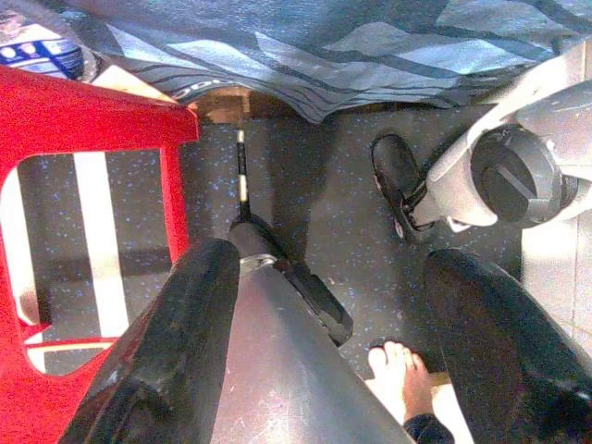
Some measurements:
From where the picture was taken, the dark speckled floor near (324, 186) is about 0.651m away.
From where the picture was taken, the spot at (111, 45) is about 0.326m away.
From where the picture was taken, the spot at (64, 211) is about 0.611m away.
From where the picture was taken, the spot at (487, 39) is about 0.317m away.
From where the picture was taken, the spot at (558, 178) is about 0.251m away.
